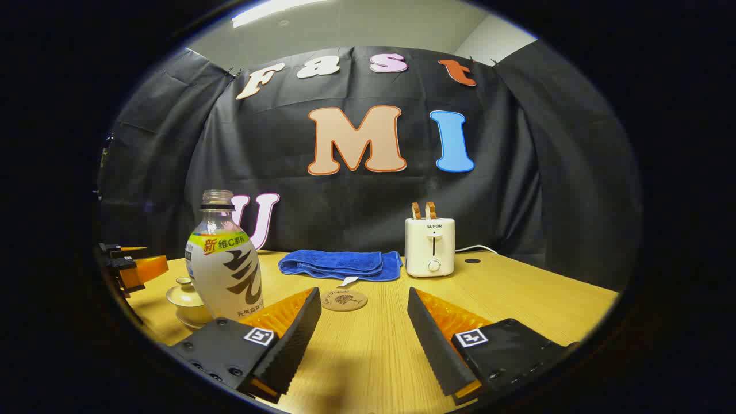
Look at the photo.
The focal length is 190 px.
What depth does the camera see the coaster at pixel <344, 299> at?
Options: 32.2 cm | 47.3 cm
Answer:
32.2 cm
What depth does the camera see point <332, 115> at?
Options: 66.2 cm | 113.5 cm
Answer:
66.2 cm
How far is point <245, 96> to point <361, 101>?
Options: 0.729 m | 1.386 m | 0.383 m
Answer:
0.729 m
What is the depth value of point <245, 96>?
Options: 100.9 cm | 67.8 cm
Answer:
67.8 cm
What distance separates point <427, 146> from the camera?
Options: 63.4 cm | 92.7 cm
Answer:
63.4 cm
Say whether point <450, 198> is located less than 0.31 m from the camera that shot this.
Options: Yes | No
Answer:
No
